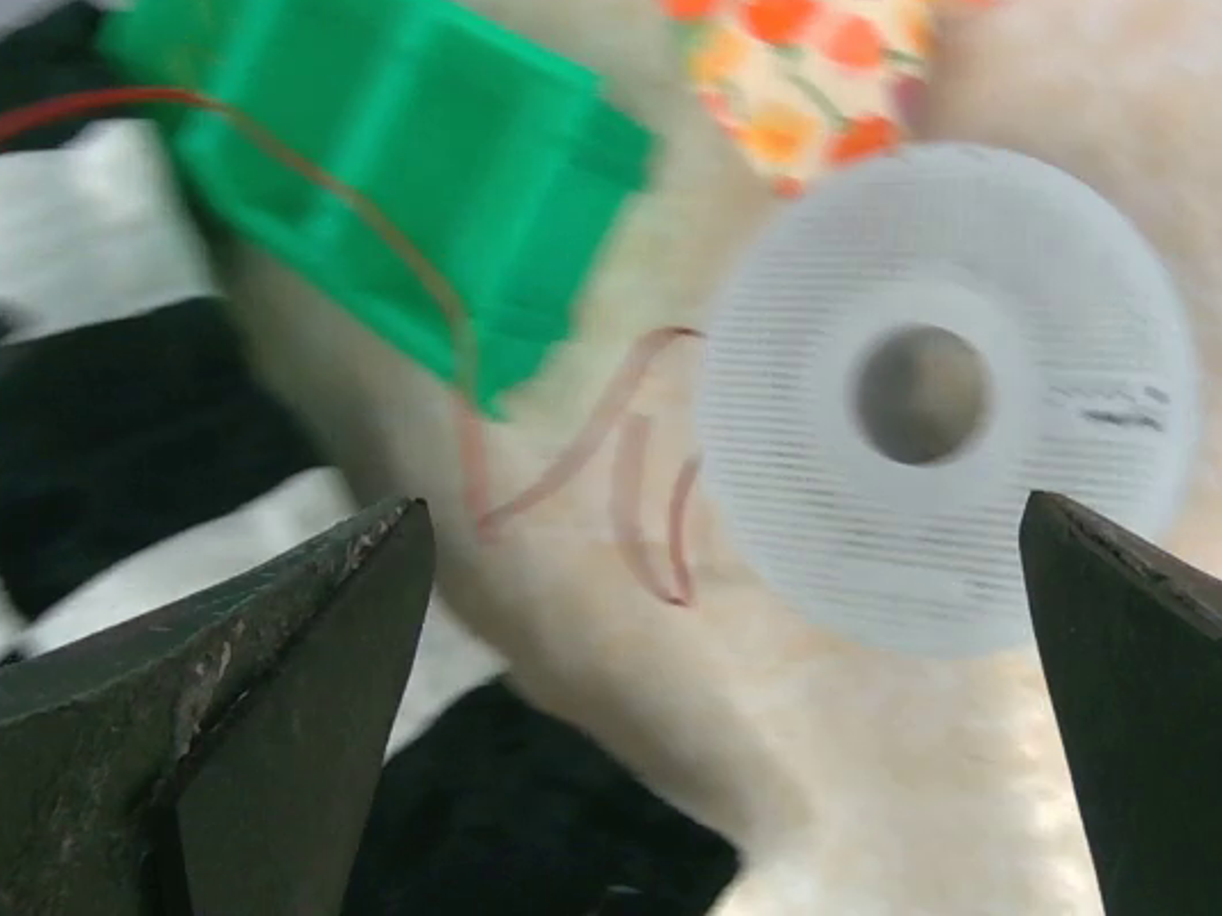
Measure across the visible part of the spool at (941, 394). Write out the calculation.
Physical size ≈ 19.6 cm
Opposite edges: (745, 556), (1139, 233)
Size in pixels = sqrt((1139 - 745)^2 + (556 - 233)^2) = 509 px
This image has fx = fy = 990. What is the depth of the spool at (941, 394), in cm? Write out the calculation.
Depth = focal length * physical size / size in pixels = 990 * 19.6 / 509 = 38.1 cm
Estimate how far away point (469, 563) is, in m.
0.548
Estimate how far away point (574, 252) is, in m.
0.507
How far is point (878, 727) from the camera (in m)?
0.442
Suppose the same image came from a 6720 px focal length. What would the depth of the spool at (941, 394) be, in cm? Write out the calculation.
Depth = focal length * physical size / size in pixels = 6720 * 19.6 / 509 = 258.8 cm
